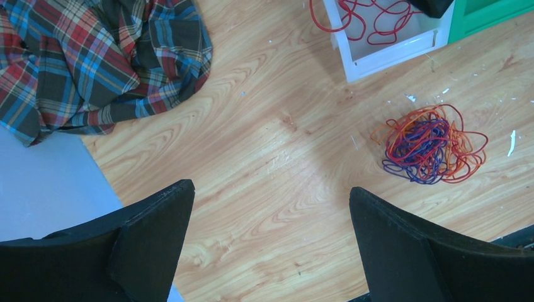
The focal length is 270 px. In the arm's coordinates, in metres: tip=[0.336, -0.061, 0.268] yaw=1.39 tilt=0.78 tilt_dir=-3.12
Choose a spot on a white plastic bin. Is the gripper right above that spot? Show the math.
White plastic bin: at (423, 36)
Spot straight below the gripper: (307, 147)
Offset right in the picture ≈ 0.131 m
Offset up in the picture ≈ 0.138 m
Picture right, in the arm's axes = (cos(yaw), sin(yaw)) = (cos(1.39), sin(1.39)) = (0.180, 0.984)
Picture up, in the arm's axes = (-sin(yaw), cos(yaw)) = (-0.984, 0.180)
Move = offset right * picture right + offset up * picture up = 0.131 * (0.180, 0.984) + 0.138 * (-0.984, 0.180) = (-0.112, 0.154) m
Target = tip + move = (0.336, -0.061) + (-0.112, 0.154) = (0.224, 0.093) m
Length of the move = sqrt((-0.112)^2 + 0.154^2) = 0.190 m
Lined up (within 0.02 m)? 0.190 >= 0.02, so no
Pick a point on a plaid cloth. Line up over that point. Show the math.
Plaid cloth: at (106, 59)
Spot straight below the gripper: (307, 147)
Offset right in the picture ≈ -0.278 m
Offset up in the picture ≈ 0.120 m
Picture right, in the arm's axes = (cos(yaw), sin(yaw)) = (cos(1.39), sin(1.39)) = (0.180, 0.984)
Picture up, in the arm's axes = (-sin(yaw), cos(yaw)) = (-0.984, 0.180)
Move = offset right * picture right + offset up * picture up = -0.278 * (0.180, 0.984) + 0.120 * (-0.984, 0.180) = (-0.168, -0.252) m
Target = tip + move = (0.336, -0.061) + (-0.168, -0.252) = (0.168, -0.313) m
Length of the move = sqrt((-0.168)^2 + (-0.252)^2) = 0.303 m
Lined up already (within 0.02 m)? 0.303 >= 0.02, so no
